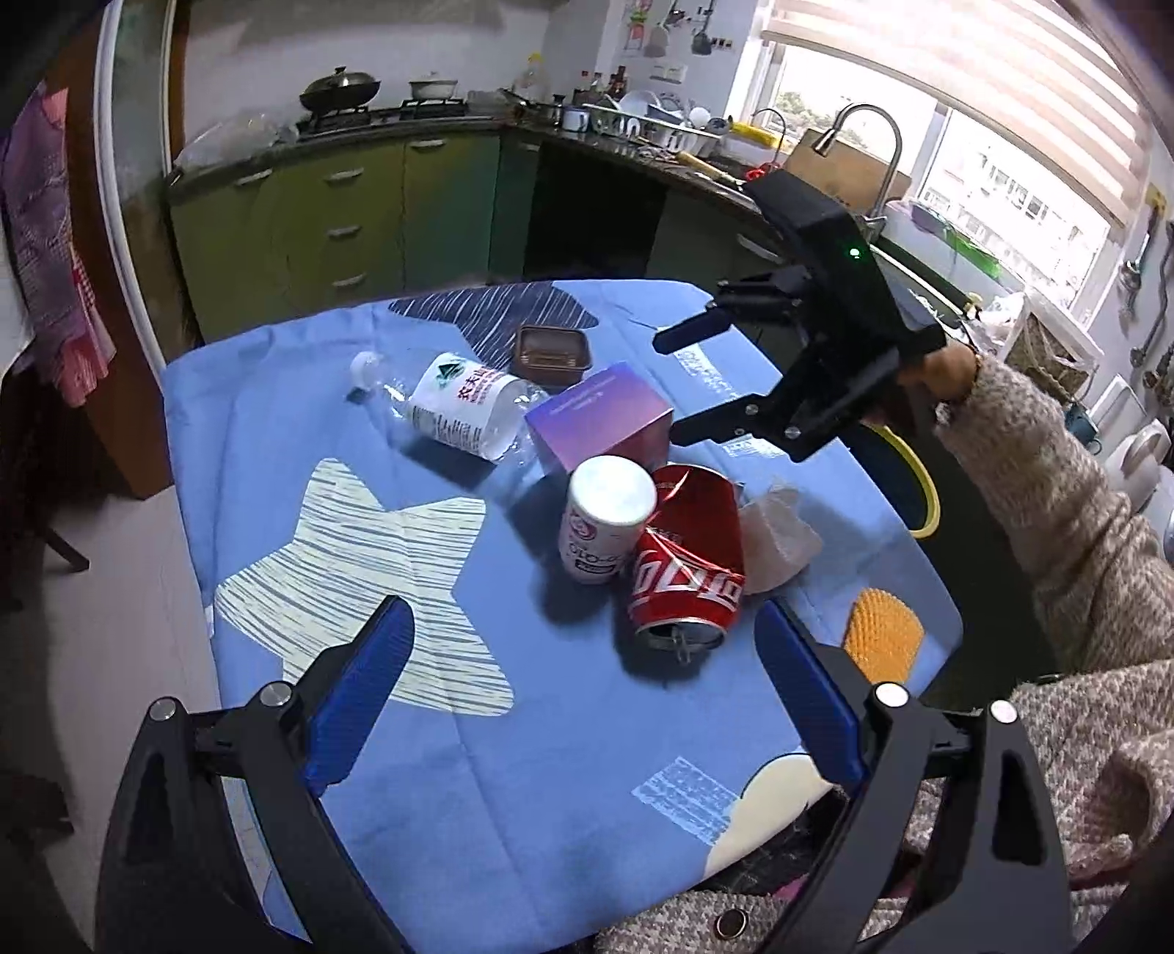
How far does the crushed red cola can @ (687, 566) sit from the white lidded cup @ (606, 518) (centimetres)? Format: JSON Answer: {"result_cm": 5.9}
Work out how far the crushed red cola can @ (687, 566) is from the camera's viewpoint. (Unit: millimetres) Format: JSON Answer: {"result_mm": 248}
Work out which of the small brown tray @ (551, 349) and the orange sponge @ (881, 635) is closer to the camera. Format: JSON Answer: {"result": "orange sponge"}
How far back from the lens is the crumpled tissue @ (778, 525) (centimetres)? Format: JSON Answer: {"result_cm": 31.4}
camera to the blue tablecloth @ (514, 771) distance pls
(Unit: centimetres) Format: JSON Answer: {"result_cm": 20.9}
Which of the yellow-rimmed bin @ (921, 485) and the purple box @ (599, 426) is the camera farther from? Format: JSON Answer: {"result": "yellow-rimmed bin"}
